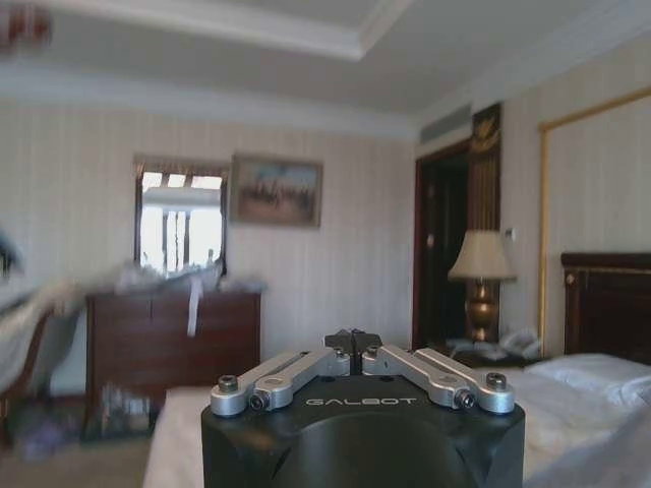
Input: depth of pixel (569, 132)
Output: around 7.7 feet
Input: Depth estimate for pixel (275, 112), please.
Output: around 11.7 feet
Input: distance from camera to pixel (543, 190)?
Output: around 8.2 feet
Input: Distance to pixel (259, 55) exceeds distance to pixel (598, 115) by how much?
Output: around 1.9 feet
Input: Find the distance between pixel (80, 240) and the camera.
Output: around 10.1 feet
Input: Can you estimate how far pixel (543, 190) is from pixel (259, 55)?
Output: around 6.8 feet
